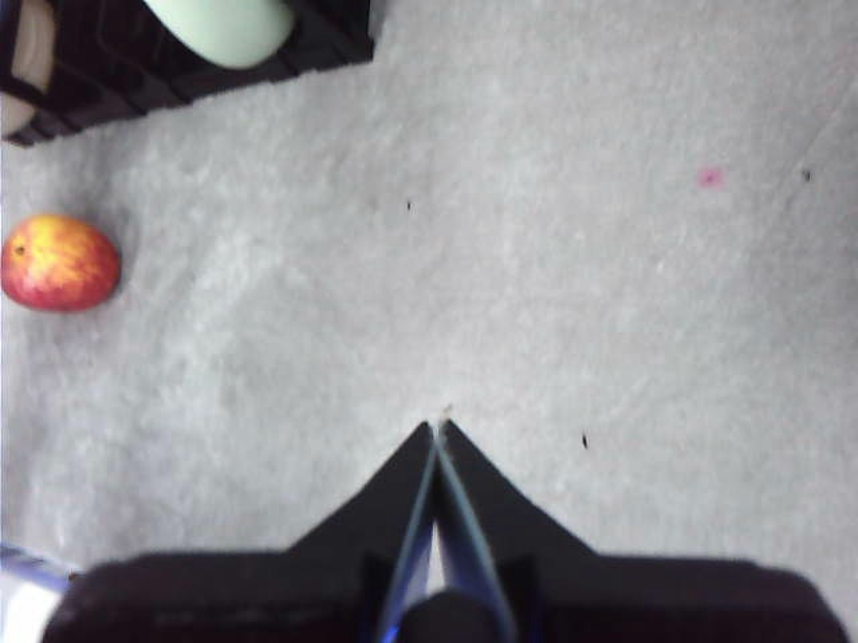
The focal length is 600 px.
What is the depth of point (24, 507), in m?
0.490
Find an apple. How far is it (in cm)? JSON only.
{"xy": [60, 263], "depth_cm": 42.2}
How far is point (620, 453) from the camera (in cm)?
27.4
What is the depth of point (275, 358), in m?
0.381
